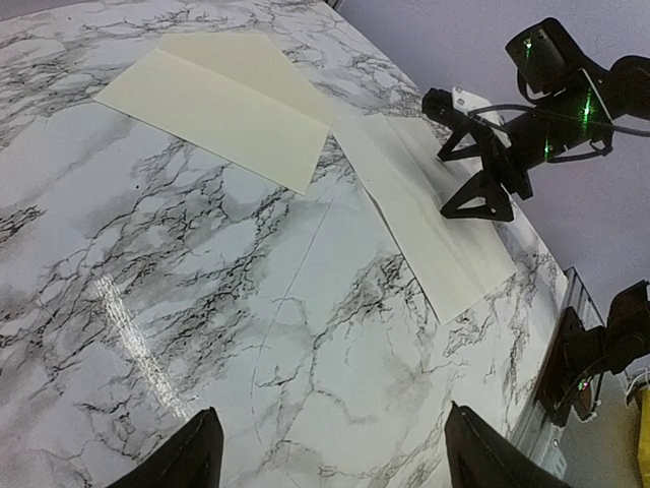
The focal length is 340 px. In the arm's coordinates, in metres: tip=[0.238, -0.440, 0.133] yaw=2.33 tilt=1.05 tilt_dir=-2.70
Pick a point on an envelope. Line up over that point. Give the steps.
Envelope: at (226, 92)
Going straight down, the gripper lands at: (241, 429)
Error right in the picture ~ -0.055 m
Error up in the picture ~ 0.299 m
Picture right, in the arm's axes = (cos(yaw), sin(yaw)) = (cos(2.33), sin(2.33)) = (-0.688, 0.725)
Picture up, in the arm's axes = (-sin(yaw), cos(yaw)) = (-0.725, -0.688)
Move = error right * picture right + error up * picture up = -0.055 * (-0.688, 0.725) + 0.299 * (-0.725, -0.688) = (-0.179, -0.246) m
Target = tip + move = (0.238, -0.440) + (-0.179, -0.246) = (0.059, -0.686) m
Length of the move = sqrt((-0.179)**2 + (-0.246)**2) = 0.304 m
Lined up to begin with (within 0.02 m)? 0.304 >= 0.02, so no
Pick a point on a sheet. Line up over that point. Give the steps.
Sheet: at (459, 259)
Going straight down, the gripper lands at: (241, 429)
Error right in the picture ~ 0.218 m
Error up in the picture ~ 0.168 m
Picture right, in the arm's axes = (cos(yaw), sin(yaw)) = (cos(2.33), sin(2.33)) = (-0.688, 0.725)
Picture up, in the arm's axes = (-sin(yaw), cos(yaw)) = (-0.725, -0.688)
Move = error right * picture right + error up * picture up = 0.218 * (-0.688, 0.725) + 0.168 * (-0.725, -0.688) = (-0.272, 0.042) m
Target = tip + move = (0.238, -0.440) + (-0.272, 0.042) = (-0.034, -0.398) m
Length of the move = sqrt((-0.272)**2 + 0.042**2) = 0.275 m
Lined up to begin with (within 0.02 m)? 0.275 >= 0.02, so no
